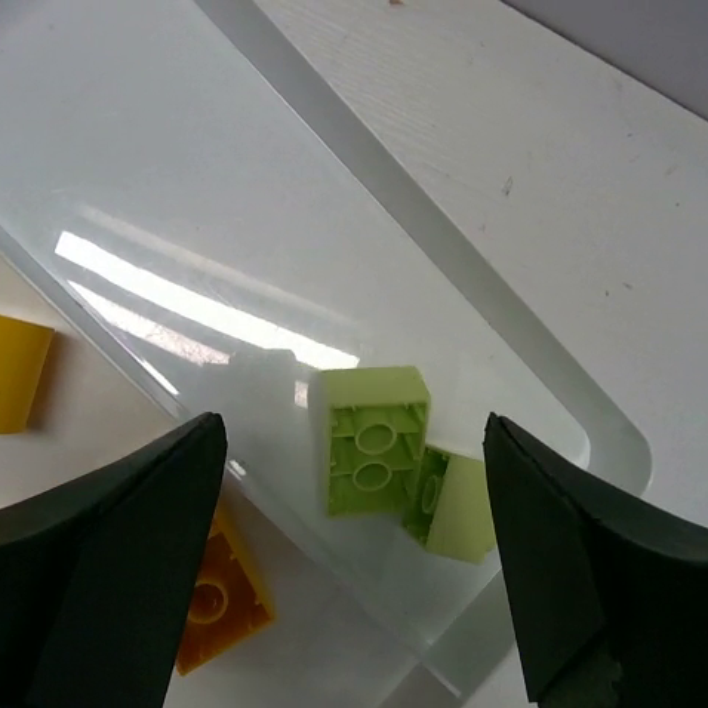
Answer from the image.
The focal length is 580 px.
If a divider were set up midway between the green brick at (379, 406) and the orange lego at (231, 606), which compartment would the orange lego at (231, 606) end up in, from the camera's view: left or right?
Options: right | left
left

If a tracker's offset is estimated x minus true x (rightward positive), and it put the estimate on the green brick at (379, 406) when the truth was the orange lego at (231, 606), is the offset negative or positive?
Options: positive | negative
positive

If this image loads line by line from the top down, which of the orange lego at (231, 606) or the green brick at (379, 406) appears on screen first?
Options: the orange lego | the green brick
the green brick

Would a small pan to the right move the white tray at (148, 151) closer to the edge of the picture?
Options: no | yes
yes

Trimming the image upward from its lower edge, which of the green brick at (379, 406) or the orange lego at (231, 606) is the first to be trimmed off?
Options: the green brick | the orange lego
the orange lego

